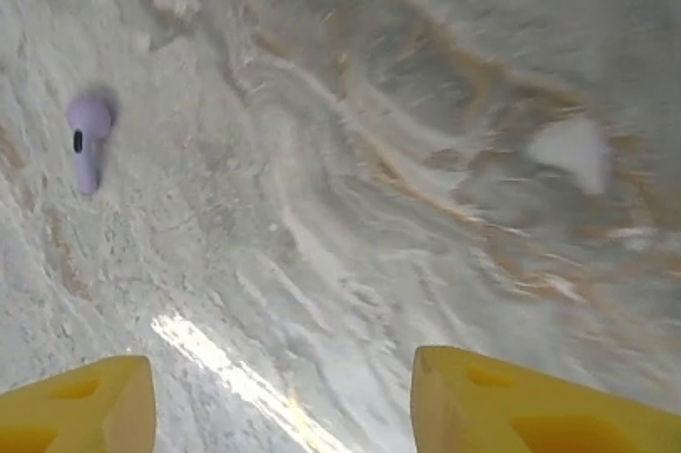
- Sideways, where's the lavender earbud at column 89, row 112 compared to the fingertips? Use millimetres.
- left: 64 millimetres
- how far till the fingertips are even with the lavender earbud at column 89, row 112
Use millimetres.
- 136 millimetres
